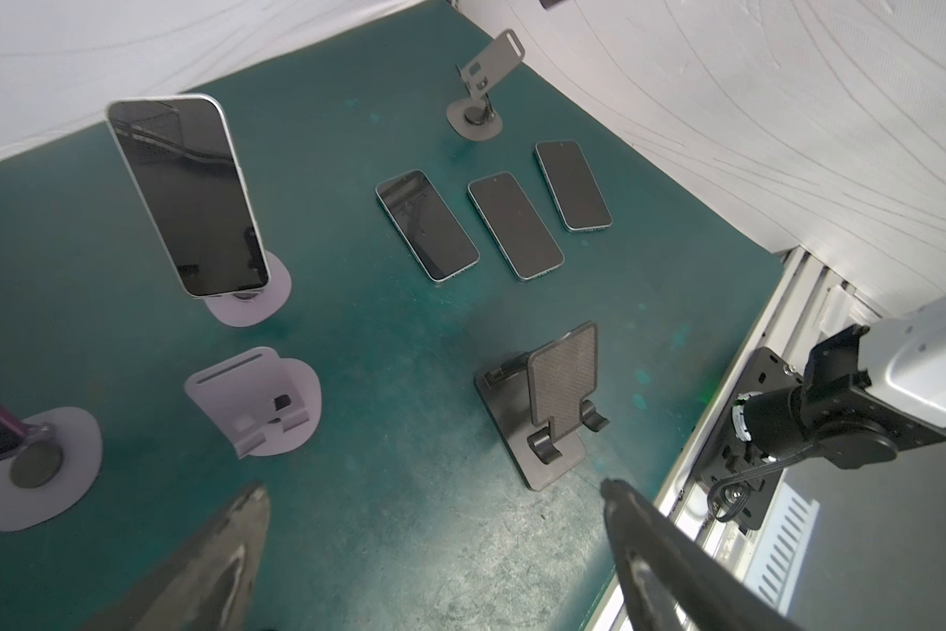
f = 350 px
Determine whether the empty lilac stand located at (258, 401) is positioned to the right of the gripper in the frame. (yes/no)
No.

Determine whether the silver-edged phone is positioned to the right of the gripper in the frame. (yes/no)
No.

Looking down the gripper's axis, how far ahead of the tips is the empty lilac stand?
That'd be 13.8 centimeters.

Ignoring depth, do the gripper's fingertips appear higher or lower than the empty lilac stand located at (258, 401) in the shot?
In the shot, the gripper's fingertips appear lower than the empty lilac stand located at (258, 401).

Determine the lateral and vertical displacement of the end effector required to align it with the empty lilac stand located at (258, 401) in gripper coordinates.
The gripper should go 12.8 centimeters to the left and 8.8 centimeters down.

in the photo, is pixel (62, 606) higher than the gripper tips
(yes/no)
No.

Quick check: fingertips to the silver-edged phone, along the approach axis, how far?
20.9 centimeters.

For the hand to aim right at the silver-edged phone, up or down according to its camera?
Camera frame says up.

